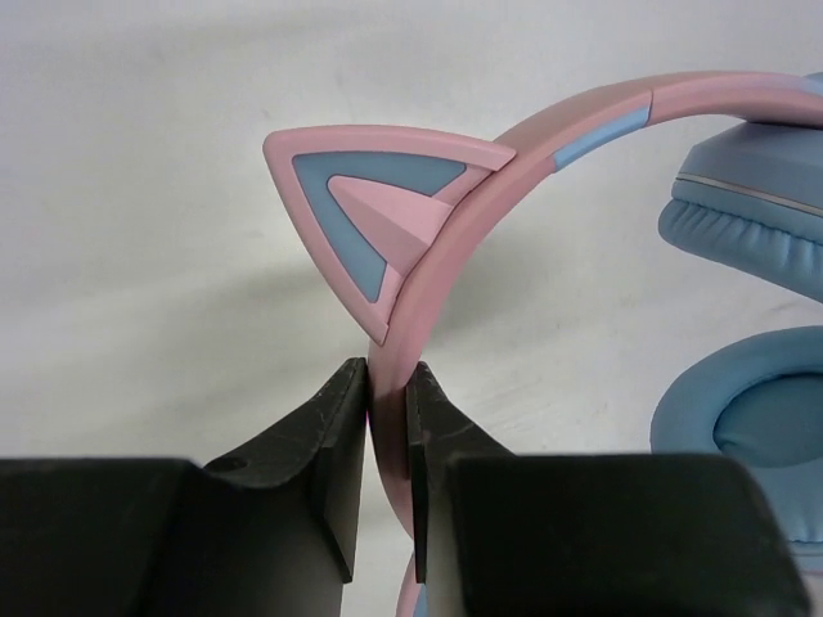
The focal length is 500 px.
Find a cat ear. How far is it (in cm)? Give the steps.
Pixel: (369, 193)
Endpoints: (282, 131), (433, 238)
Size in the image = sqrt((433 - 282)^2 + (238 - 131)^2) = 185 px
True size: about 4.0 cm
Depth = focal length * true size / size in the image = 500 * 4.0 / 185 = 10.8 cm
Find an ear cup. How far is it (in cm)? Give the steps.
Pixel: (743, 211)
Endpoints: (738, 267), (790, 128)
Size in the image = sqrt((790 - 738)^2 + (267 - 128)^2) = 148 px
True size: about 3.6 cm
Depth = focal length * true size / size in the image = 500 * 3.6 / 148 = 12.2 cm
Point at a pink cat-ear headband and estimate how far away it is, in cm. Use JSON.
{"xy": [392, 206], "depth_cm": 11.0}
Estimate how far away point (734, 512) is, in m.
0.03
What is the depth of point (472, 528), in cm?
3.2
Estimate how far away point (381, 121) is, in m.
0.30
